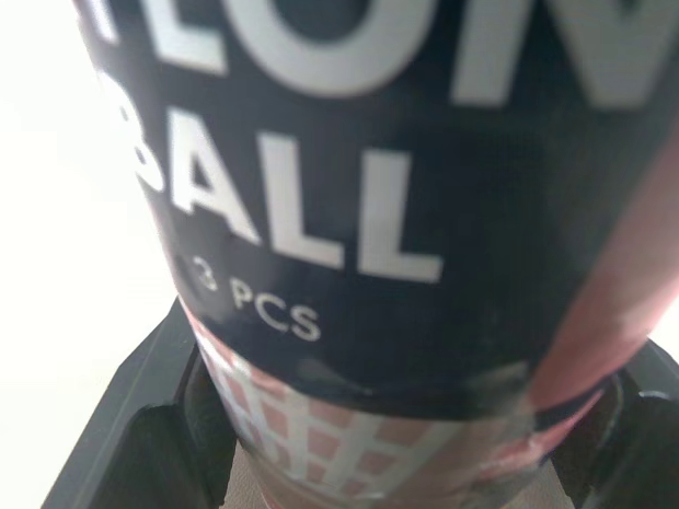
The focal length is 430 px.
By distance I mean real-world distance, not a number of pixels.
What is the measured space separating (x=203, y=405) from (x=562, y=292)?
49 mm

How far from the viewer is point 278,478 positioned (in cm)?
6.4

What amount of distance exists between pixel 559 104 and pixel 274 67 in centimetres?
2.2

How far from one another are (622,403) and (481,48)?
5.2cm

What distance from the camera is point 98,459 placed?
51 millimetres

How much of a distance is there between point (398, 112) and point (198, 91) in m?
0.017

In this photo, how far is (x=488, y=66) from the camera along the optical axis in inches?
1.21

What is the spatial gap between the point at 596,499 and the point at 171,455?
0.201 ft

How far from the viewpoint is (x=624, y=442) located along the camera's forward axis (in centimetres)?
5.8

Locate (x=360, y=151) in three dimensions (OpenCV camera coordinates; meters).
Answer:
(0.002, -0.008, 0.035)

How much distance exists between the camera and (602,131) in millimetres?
33

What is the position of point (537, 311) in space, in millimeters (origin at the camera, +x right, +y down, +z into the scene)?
(19, 6, 42)

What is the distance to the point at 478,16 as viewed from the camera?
2.9cm

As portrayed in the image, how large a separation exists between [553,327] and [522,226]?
1.4 centimetres

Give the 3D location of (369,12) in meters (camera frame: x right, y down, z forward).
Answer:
(0.002, -0.017, 0.030)

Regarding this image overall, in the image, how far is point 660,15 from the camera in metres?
0.029

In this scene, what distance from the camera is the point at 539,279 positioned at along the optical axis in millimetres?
40

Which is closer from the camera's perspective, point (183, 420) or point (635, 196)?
point (635, 196)

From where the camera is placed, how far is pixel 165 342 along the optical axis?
0.062m

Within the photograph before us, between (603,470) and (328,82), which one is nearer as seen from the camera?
(328,82)

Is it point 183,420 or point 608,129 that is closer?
point 608,129
